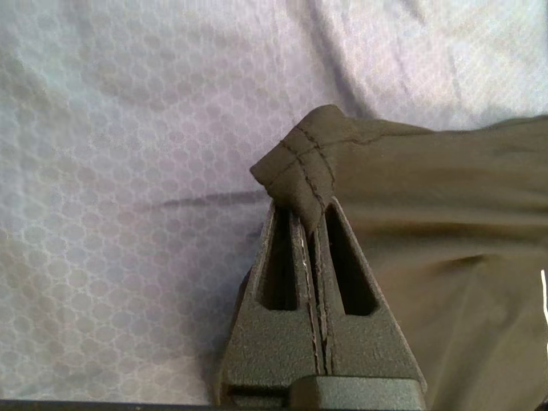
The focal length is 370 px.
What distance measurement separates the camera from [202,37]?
0.559 feet

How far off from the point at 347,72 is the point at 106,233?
154 mm

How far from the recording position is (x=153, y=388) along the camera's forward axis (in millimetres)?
149

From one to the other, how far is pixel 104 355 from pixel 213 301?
47 millimetres

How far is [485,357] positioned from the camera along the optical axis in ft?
0.89

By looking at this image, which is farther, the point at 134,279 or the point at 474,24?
the point at 474,24

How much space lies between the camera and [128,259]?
0.15 metres

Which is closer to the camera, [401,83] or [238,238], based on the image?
[238,238]

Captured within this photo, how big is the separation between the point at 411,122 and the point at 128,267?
0.19 metres

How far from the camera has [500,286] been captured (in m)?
0.29

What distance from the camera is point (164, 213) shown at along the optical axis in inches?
6.23

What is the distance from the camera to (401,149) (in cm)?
22.8

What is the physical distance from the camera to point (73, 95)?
14.5 cm

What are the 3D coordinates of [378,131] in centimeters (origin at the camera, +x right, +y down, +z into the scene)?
(6.2, -4.4, 22.2)

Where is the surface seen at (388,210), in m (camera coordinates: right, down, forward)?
(0.067, 0.003, 0.218)

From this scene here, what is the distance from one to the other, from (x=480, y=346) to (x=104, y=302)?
0.853 ft

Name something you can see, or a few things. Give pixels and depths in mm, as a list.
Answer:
- shirt (474, 189): 269 mm

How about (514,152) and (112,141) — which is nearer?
(112,141)
